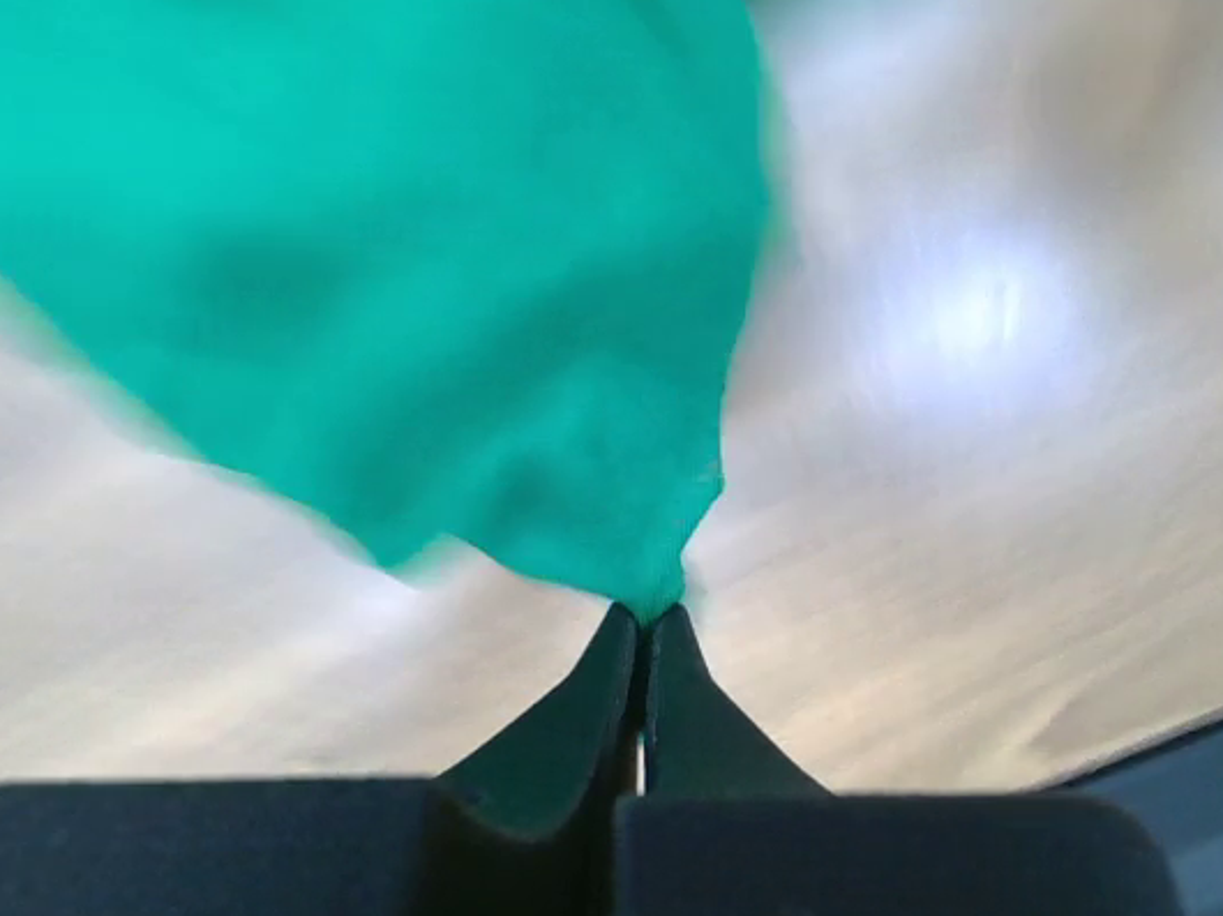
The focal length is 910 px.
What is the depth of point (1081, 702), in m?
0.293
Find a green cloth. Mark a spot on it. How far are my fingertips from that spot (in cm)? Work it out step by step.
Where the fingertips would meet: at (648, 626), depth ≈ 14.9 cm
Green cloth: at (400, 218), depth ≈ 20.7 cm
Ahead = object depth - fingertip depth = 20.7 - 14.9 = 5.8 cm
Right of the fingertips ≈ -5.9 cm
Down from the fingertips ≈ -8.6 cm
Straight-line distance = √(ahead² + right² + down²) = √(5.8² + (-5.9)² + (-8.6)²) = 11.9 cm
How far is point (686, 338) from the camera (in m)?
0.239
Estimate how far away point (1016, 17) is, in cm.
23.1
